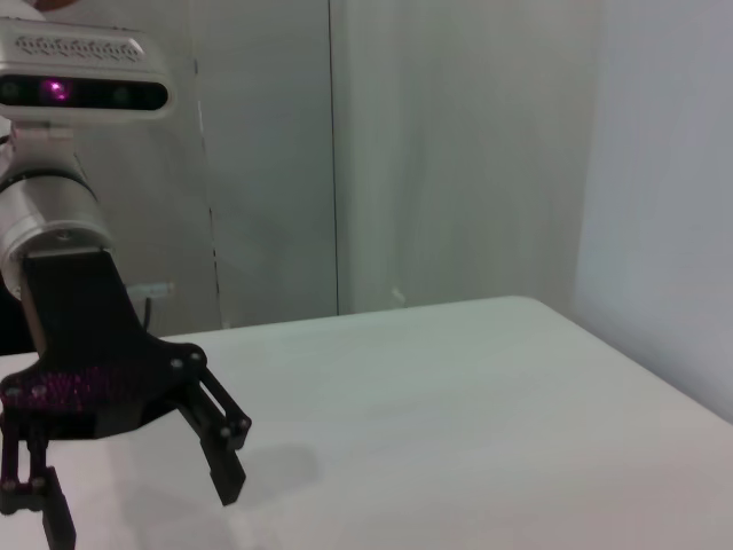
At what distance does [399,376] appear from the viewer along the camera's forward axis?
61.6 cm

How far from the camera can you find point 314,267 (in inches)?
74.98

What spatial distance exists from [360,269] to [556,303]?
0.918 metres

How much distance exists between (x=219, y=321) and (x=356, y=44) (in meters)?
0.800

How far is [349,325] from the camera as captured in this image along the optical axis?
71.7 centimetres

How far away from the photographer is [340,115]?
1.781 m

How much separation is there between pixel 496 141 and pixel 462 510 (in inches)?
25.00

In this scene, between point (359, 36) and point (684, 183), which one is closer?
point (684, 183)

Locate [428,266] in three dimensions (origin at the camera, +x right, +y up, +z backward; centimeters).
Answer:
(10.0, 1.9, -127.2)

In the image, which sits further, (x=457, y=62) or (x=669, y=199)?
(x=457, y=62)

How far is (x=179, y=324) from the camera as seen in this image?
1812 millimetres

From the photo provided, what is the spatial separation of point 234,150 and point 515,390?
4.321ft

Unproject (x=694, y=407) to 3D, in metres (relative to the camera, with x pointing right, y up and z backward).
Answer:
(0.265, -0.108, -0.580)

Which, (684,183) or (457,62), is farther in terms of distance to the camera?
(457,62)

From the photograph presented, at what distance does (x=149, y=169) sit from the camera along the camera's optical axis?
1.673 m

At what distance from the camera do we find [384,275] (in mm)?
1542

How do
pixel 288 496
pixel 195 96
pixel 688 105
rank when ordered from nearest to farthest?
pixel 288 496 < pixel 688 105 < pixel 195 96

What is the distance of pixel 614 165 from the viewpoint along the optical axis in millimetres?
718

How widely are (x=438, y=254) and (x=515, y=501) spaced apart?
788 millimetres

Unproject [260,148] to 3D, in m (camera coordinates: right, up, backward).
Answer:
(-0.291, 0.329, -1.774)

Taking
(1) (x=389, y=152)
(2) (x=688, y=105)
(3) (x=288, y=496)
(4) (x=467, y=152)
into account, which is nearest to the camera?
(3) (x=288, y=496)

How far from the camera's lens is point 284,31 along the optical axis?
170.4 centimetres

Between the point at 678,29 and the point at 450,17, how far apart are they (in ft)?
1.731
